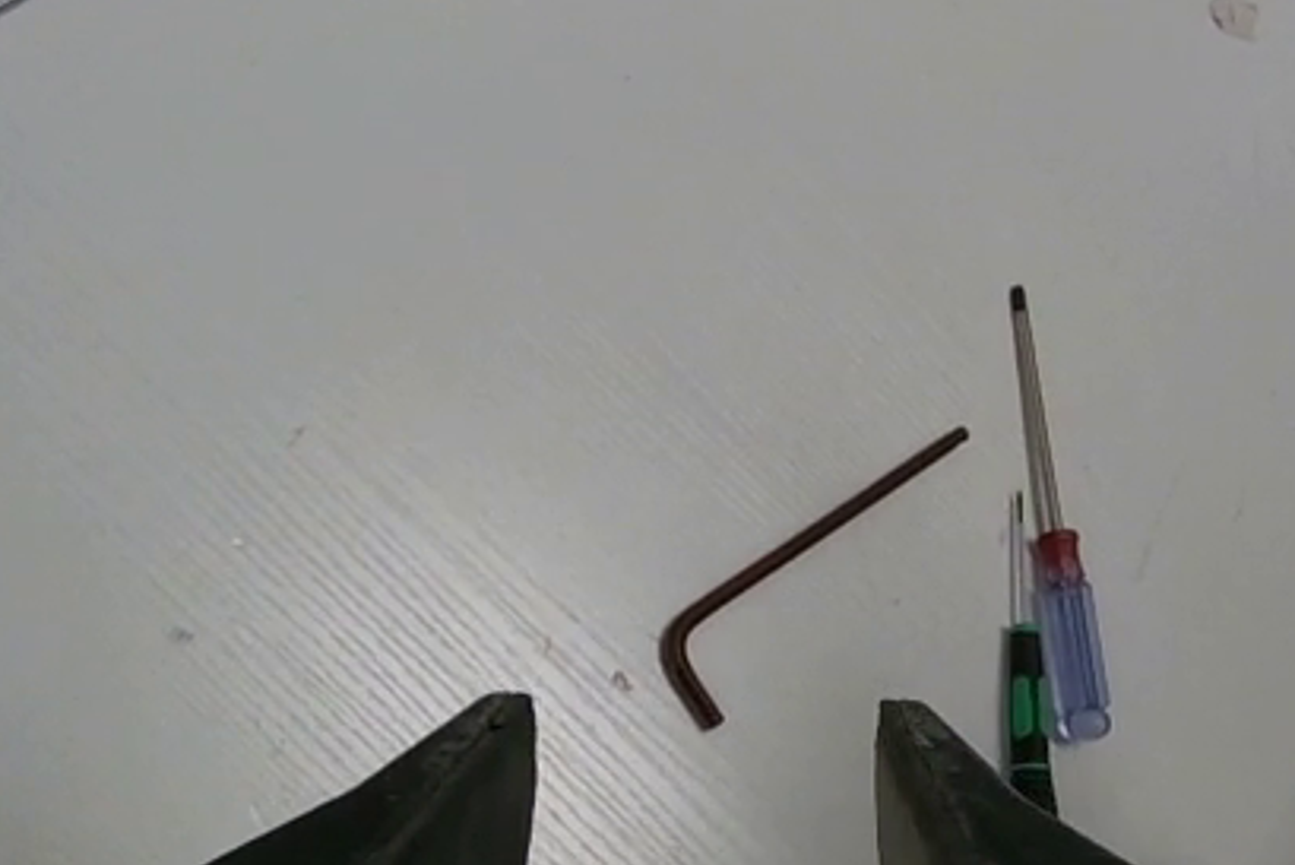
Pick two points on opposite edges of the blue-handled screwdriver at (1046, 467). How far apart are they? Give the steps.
Real size ≈ 17.2 cm
Edges: (1020, 286), (1086, 740)
Apparent size = √((1086 − 1020)² + (740 − 286)²) = 459 px
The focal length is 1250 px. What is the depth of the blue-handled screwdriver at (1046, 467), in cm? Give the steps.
Distance from the camera = focal length × real size ÷ apparent size = 1250 × 17.2 ÷ 459 = 46.8 cm
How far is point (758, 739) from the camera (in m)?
0.384
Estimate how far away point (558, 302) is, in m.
0.390
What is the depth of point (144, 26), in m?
0.355
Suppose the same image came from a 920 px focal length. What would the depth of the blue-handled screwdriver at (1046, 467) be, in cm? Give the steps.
Distance from the camera = focal length × real size ÷ apparent size = 920 × 17.2 ÷ 459 = 34.5 cm
